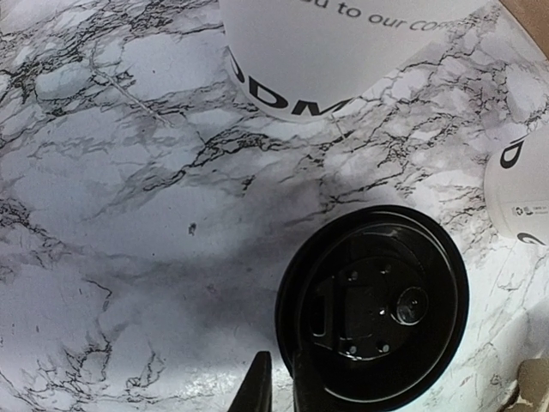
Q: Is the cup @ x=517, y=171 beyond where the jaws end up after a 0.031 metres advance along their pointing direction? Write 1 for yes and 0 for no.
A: 1
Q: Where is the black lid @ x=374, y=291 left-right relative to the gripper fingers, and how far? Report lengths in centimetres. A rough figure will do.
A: right by 4
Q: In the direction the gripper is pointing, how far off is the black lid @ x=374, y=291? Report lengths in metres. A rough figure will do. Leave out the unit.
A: 0.03
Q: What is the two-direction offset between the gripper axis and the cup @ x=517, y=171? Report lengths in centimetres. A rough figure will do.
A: right by 13, up by 6
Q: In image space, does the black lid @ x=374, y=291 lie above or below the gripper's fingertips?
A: above
